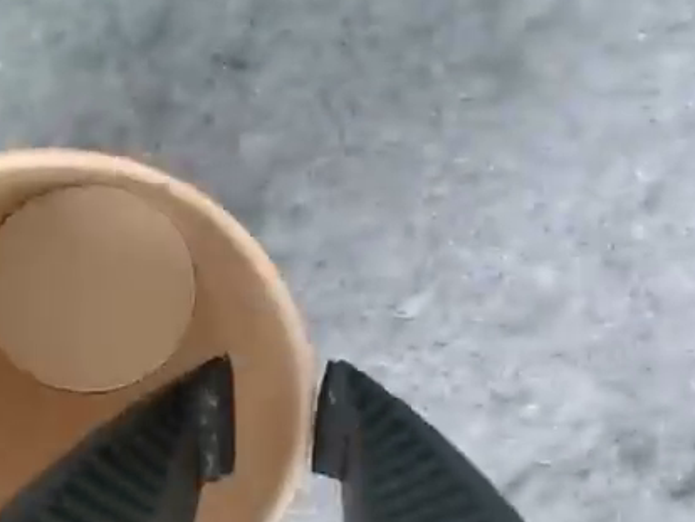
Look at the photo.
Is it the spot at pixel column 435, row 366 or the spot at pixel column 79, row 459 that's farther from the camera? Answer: the spot at pixel column 435, row 366
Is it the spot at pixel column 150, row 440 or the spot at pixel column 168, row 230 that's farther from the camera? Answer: the spot at pixel column 168, row 230
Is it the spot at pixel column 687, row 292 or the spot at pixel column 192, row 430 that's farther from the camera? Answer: the spot at pixel column 687, row 292
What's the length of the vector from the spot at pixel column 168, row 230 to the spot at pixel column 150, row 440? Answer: 8.5 cm
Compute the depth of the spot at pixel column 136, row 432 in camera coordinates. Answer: 10.6 cm
